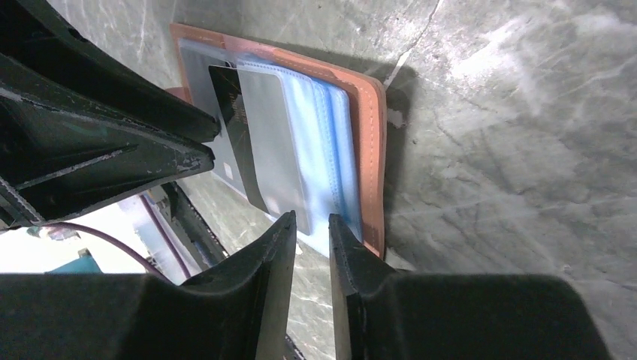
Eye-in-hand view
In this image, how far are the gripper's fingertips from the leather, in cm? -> 6.6 centimetres.
